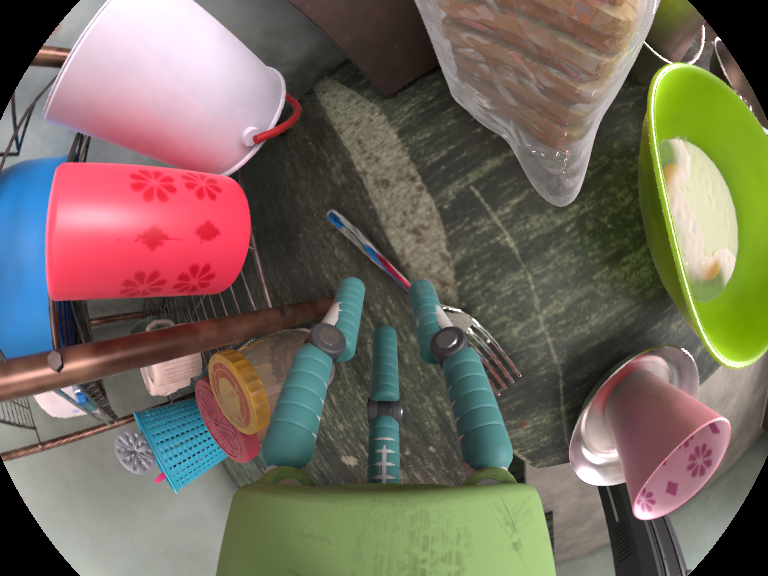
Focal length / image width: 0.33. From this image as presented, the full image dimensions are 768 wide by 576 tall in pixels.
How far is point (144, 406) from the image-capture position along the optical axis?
33.8cm

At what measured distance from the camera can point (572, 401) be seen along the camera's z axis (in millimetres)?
139

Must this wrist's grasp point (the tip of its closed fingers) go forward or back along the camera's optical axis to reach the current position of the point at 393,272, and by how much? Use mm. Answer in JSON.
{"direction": "forward", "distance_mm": 52}

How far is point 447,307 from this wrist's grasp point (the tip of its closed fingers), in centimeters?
5.6

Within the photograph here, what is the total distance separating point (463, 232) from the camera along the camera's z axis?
167 mm

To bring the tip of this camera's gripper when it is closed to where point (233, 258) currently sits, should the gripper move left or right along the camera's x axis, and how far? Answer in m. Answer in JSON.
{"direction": "left", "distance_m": 0.069}

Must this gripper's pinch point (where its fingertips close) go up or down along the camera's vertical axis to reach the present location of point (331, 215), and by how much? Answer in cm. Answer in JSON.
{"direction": "up", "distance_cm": 7.7}

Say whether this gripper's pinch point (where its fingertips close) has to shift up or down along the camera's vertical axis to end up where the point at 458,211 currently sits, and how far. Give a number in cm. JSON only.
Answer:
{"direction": "up", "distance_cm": 6.9}

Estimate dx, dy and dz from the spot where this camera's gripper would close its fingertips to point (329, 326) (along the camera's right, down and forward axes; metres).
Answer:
(-0.021, -0.002, -0.040)

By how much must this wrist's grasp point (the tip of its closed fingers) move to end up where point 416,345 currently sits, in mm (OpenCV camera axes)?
(24, 28, 59)

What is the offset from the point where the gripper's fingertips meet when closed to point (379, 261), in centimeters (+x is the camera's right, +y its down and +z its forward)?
(-0.4, -3.5, 5.7)

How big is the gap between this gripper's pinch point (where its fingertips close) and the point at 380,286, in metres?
0.070

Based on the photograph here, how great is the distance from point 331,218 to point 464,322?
136 millimetres

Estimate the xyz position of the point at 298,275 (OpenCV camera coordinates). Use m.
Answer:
(-0.082, -0.012, 0.232)

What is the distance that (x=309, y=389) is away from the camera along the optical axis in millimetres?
67

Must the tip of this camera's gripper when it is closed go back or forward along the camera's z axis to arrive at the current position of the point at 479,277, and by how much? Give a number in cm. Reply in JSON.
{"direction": "forward", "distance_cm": 3.6}

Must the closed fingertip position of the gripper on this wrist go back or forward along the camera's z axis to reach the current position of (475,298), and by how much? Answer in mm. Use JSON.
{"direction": "forward", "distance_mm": 38}

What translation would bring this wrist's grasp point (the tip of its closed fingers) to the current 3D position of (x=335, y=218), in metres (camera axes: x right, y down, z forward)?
(-0.042, -0.074, 0.076)
